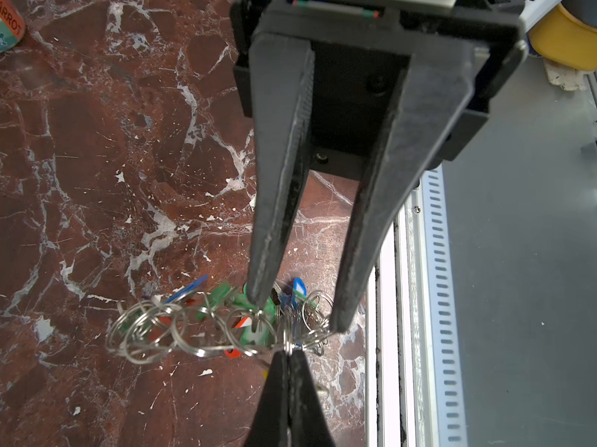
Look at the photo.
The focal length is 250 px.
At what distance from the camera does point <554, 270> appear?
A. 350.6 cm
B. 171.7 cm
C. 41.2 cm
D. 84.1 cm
C
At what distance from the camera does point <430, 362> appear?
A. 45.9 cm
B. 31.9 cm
B
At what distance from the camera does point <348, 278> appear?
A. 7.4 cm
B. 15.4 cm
A
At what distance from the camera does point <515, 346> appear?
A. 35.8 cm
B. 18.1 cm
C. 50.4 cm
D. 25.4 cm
A
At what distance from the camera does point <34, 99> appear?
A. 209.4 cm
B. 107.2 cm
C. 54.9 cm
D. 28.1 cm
D
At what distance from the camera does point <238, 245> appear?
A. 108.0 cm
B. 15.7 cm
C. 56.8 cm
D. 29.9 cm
D
